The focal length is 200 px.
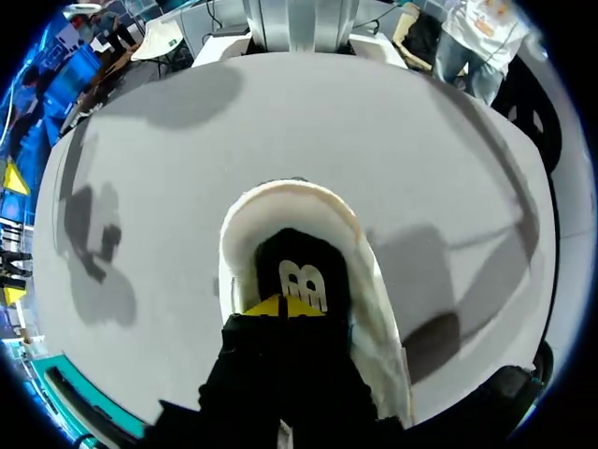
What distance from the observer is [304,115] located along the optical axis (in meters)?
0.191

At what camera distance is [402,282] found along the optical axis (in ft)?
0.528

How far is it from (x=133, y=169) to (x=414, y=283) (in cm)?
35.0

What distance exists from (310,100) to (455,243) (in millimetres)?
231

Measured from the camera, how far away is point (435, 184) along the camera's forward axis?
0.574ft

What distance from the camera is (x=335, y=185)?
6.96 inches

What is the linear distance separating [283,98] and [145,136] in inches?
7.60

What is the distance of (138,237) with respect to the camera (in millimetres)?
173

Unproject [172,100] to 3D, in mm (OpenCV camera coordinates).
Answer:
(-173, -177, 204)

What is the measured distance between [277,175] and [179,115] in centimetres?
16.4

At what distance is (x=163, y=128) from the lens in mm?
196

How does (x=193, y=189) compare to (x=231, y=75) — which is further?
(x=231, y=75)

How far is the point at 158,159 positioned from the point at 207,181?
85 millimetres

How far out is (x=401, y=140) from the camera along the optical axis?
18.4cm

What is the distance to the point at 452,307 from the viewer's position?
15.3 cm

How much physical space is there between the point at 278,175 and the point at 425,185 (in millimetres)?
156

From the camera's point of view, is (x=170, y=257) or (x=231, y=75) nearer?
(x=170, y=257)

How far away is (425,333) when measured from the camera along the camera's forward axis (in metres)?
0.150

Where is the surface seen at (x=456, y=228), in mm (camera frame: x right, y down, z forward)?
(185, 5, 167)

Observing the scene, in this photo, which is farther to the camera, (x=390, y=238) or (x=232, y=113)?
(x=232, y=113)

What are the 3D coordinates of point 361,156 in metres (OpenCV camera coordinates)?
(0.068, -0.067, 0.181)
